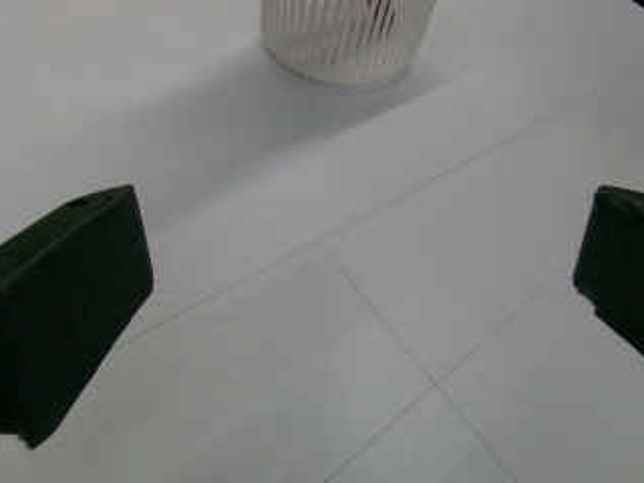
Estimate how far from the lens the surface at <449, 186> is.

11.0 in

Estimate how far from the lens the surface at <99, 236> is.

2.9 in

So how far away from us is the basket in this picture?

11.0 in

